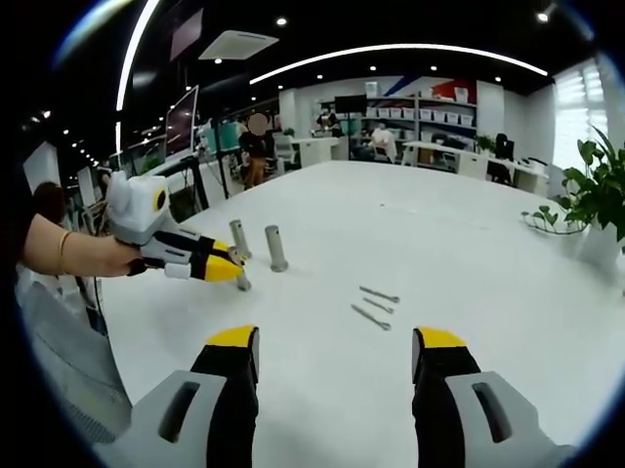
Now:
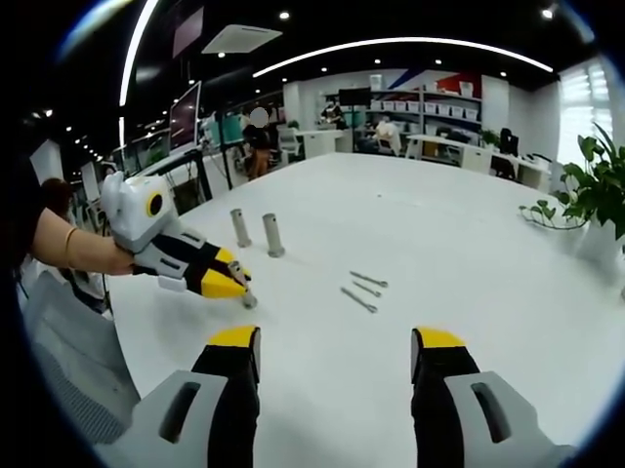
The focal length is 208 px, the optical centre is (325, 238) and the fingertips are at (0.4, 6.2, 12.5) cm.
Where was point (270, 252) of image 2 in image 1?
[273, 266]
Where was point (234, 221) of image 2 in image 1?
[234, 233]
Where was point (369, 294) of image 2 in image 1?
[381, 310]
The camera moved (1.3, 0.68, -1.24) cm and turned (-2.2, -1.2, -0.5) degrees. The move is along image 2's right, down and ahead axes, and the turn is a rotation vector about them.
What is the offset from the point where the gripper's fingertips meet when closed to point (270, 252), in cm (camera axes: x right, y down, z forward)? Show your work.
Match in image 1: (273, 266)
Lens distortion: small
Corrected for the turn = (273, 266) rotated by (2.2, 1.2, 0.5) degrees = (278, 257)
Disparity in x = 278 − 270 = 8 px, too small to triangulate
Depth by eye ≈ 30.7 cm
Right of the camera = (x − centre x) × depth ÷ focal length = (270 − 325) × 30.7 ÷ 208 = -8.1 cm
Down from the camera = (y − centre y) × depth ÷ focal length = (252 − 238) × 30.7 ÷ 208 = 2.1 cm
Offset = (right, down, depth) − fingertips = (-8.1, 2.1, 30.7) − (0.4, 6.2, 12.5) = (-8.5, -4.1, 18.2) cm
Between the fingers? no
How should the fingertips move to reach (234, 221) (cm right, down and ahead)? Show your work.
Match in image 1: (234, 233)
Lens distortion: small
Corrected for the turn = (234, 233) rotated by (2.2, 1.2, 0.5) degrees = (239, 224)
Disparity in x = 239 − 234 = 5 px, too small to triangulate
Depth by eye ≈ 31.5 cm
Right of the camera ≈ -14.7 cm
Down from the camera ≈ -2.7 cm
Offset = (right, down, depth) − fingertips = (-14.7, -2.7, 31.5) − (0.4, 6.2, 12.5) = (-15.1, -8.9, 19.0) cm
Between the fingers? no
